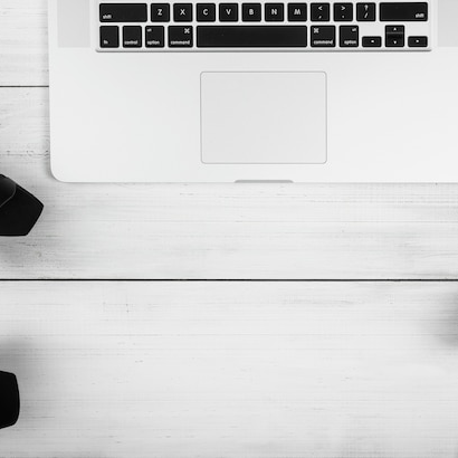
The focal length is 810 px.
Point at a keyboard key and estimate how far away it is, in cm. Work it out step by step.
Pixel: (251, 36)
Edges: (197, 36), (307, 36)
Size in the image = 307 - 197 = 110 px
Real size ≈ 9.2 cm
Depth = focal length × real size / size in the image = 810 × 9.2 / 110 = 67.7 cm
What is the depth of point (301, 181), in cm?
68.3
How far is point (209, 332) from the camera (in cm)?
70.5
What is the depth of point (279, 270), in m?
0.703
